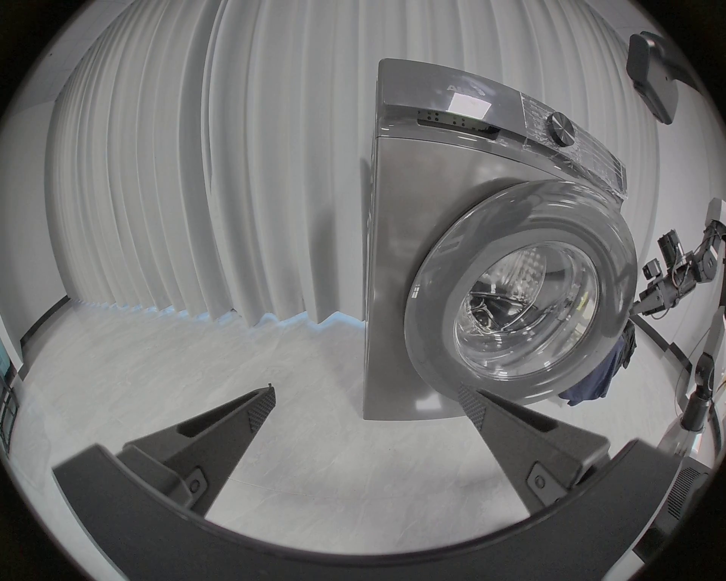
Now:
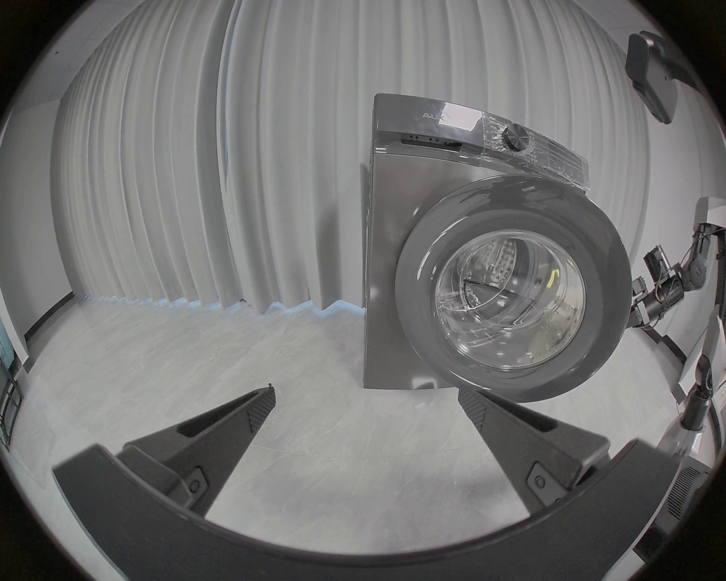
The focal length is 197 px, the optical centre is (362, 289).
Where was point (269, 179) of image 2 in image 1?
[256, 178]
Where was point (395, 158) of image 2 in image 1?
[408, 143]
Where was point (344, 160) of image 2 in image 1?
[342, 155]
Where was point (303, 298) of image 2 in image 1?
[297, 309]
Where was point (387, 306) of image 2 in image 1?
[392, 340]
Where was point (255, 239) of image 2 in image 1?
[243, 245]
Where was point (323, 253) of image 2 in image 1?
[318, 261]
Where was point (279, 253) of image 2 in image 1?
[269, 262]
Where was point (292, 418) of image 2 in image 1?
[282, 452]
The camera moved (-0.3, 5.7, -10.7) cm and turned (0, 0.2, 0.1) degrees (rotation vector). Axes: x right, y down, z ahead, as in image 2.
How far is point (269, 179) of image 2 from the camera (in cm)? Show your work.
In image 1: (256, 178)
Lens distortion: too large to triangulate
Depth by eye ≈ 77.1 cm
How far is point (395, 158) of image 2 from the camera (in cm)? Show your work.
In image 1: (408, 143)
Lens distortion: too large to triangulate
Depth by eye ≈ 32.8 cm
